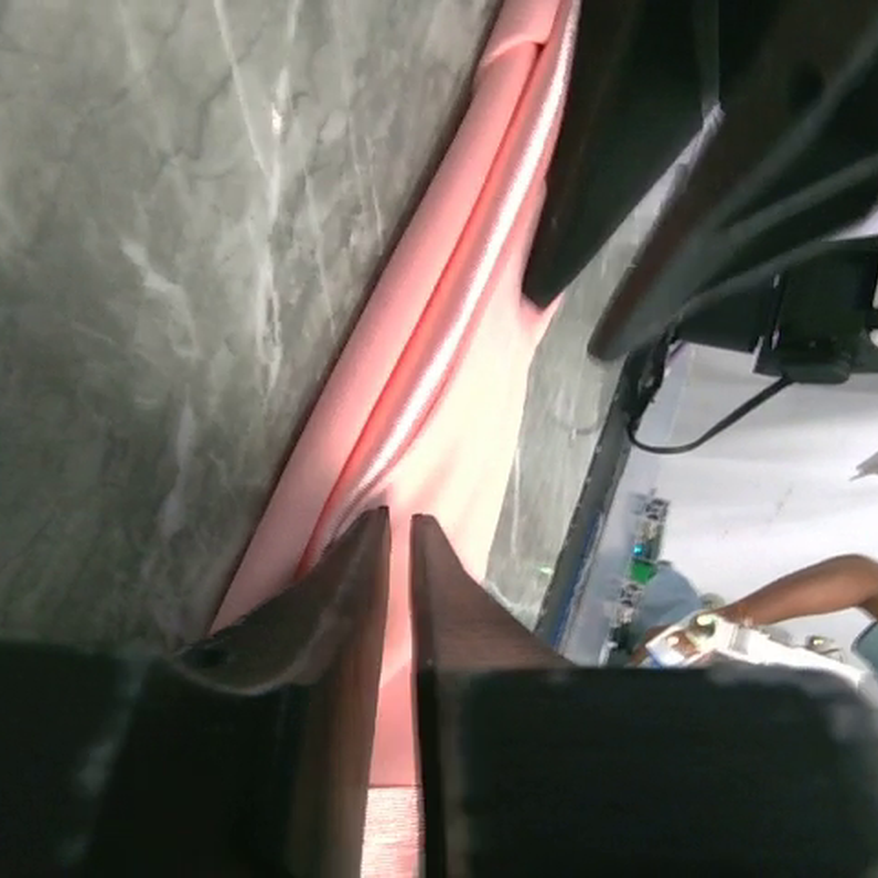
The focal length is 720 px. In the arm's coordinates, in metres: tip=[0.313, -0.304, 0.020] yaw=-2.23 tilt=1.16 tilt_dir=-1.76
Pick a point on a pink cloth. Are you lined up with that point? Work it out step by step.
Pink cloth: at (412, 430)
Spot straight below the gripper: (356, 517)
Gap right in the picture ~ 0.005 m
Gap up in the picture ~ 0.021 m
Picture right, in the arm's axes = (cos(yaw), sin(yaw)) = (cos(-2.23), sin(-2.23)) = (-0.612, -0.790)
Picture up, in the arm's axes = (-sin(yaw), cos(yaw)) = (0.790, -0.612)
Move = gap right * picture right + gap up * picture up = 0.005 * (-0.612, -0.790) + 0.021 * (0.790, -0.612) = (0.014, -0.017) m
Goal = tip + move = (0.313, -0.304) + (0.014, -0.017) = (0.327, -0.321) m
Length of the move = sqrt(0.014**2 + (-0.017)**2) = 0.022 m
Lined up (within 0.02 m)? 0.022 >= 0.02, so no
